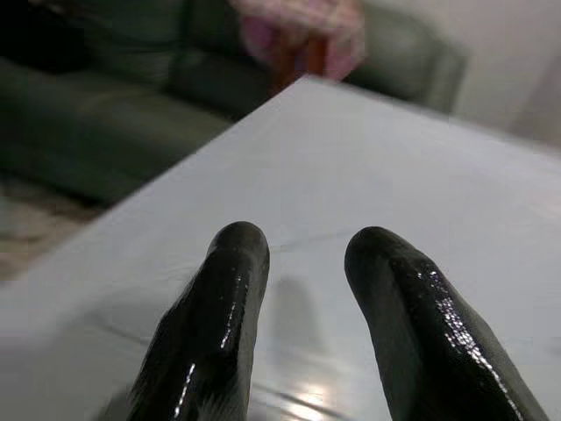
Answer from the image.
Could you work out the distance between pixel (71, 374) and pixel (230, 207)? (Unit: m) Straight line: 0.121 m.
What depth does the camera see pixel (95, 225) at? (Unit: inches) I'd say 6.3 in.
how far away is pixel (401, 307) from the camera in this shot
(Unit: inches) Approximately 2.7 in.
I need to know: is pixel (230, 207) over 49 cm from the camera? no
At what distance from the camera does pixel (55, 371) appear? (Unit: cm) Approximately 10.2 cm.
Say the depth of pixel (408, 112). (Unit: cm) Depth: 68.4 cm.
